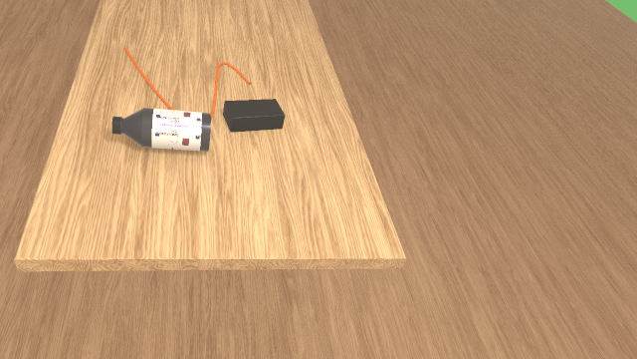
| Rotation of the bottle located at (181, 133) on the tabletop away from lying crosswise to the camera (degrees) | 10° |
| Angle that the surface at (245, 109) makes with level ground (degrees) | 0° |
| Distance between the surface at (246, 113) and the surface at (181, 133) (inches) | 6 inches |
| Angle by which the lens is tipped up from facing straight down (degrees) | 50° |
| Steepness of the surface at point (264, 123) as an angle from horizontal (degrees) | 90° |
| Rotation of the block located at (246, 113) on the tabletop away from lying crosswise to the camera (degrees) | 23° |
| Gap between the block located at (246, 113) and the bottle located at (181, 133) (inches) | 2 inches |
